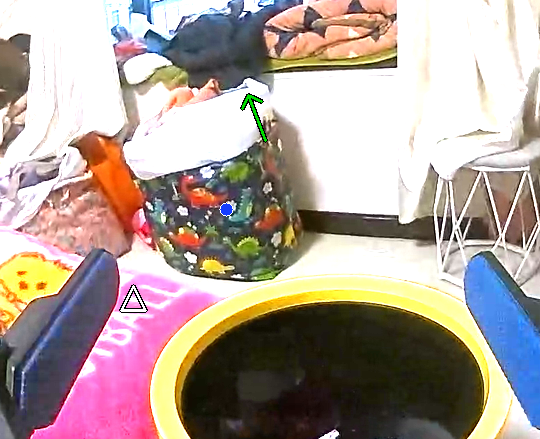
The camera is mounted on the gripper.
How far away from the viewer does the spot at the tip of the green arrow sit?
Approximately 134 cm.
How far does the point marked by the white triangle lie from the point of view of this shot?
Approximately 46 cm.
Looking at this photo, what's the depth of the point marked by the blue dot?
Approximately 131 cm.
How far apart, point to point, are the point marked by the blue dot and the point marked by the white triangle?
Approximately 85 cm.
